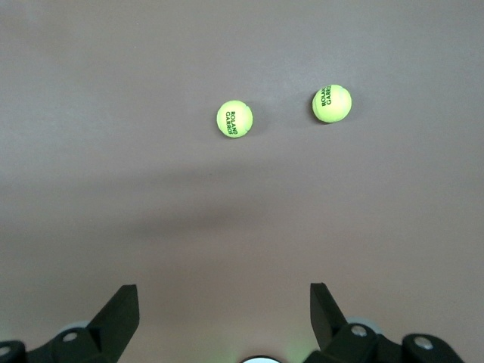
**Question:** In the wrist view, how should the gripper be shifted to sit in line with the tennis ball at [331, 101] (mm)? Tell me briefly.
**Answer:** 168mm to the right and 160mm up in the gripper frame.

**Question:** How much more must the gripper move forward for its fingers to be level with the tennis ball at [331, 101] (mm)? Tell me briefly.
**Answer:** Still 365mm.

